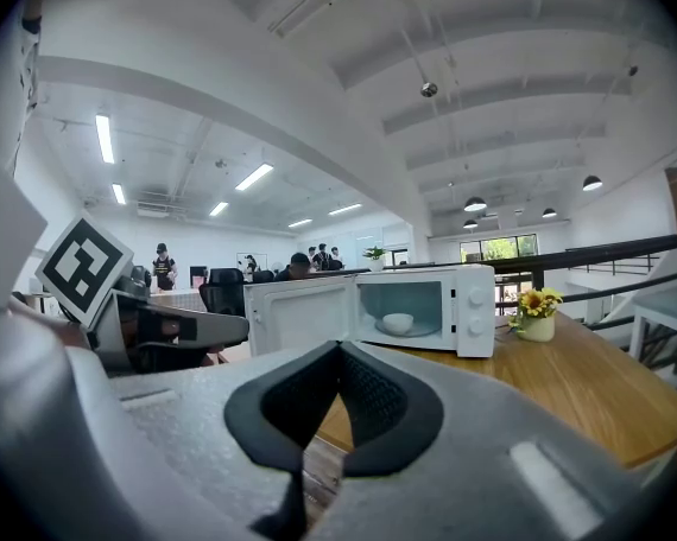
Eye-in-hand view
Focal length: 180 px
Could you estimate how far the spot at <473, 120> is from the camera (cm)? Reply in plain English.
The range from the camera to the spot at <473, 120> is 218.9 cm.
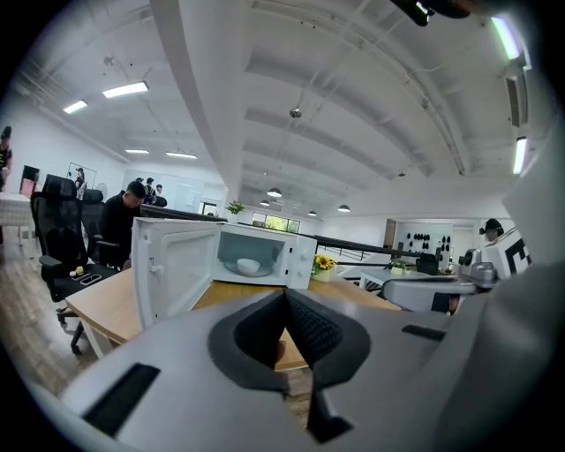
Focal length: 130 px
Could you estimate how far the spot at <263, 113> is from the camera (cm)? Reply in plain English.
The range from the camera to the spot at <263, 113> is 266.9 cm.
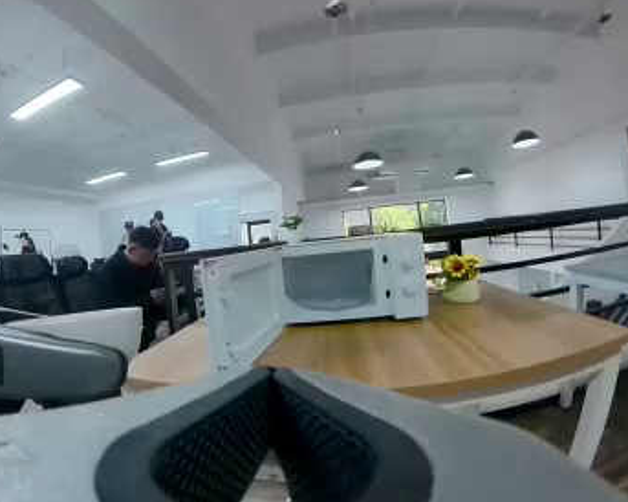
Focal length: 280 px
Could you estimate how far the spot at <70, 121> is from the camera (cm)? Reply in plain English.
The range from the camera to the spot at <70, 121> is 307.8 cm.
